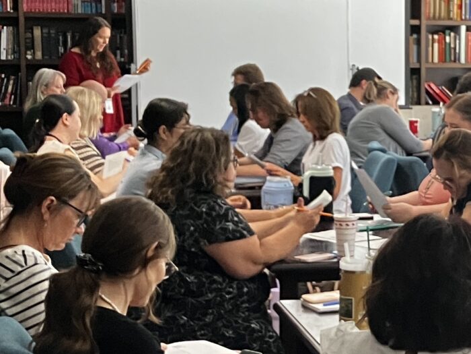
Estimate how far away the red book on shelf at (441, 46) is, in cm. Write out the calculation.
Endpoints: (441, 32), (441, 62)
Physical size ≈ 27.9 cm
Apparent size = 62 - 32 = 30 px
Focal length ≈ 790 px
Depth = focal length * physical size / apparent size = 790 * 27.9 / 30 = 734.7 cm
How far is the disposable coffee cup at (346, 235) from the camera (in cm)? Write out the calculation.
Endpoints: (342, 214), (342, 256)
Physical size ≈ 14.6 cm
Apparent size = 256 - 214 = 42 px
Depth = focal length * physical size / apparent size = 790 * 14.6 / 42 = 274.6 cm
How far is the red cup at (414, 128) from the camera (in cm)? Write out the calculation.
Endpoints: (417, 118), (416, 136)
Physical size ≈ 14.8 cm
Apparent size = sqrt((417 - 416)^2 + (136 - 118)^2) = 18 px
Depth = focal length * physical size / apparent size = 790 * 14.8 / 18 = 649.6 cm
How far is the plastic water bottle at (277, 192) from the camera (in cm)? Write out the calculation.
Endpoints: (260, 192), (294, 192)
Physical size ≈ 15.4 cm
Apparent size = 294 - 260 = 34 px
Depth = focal length * physical size / apparent size = 790 * 15.4 / 34 = 357.8 cm
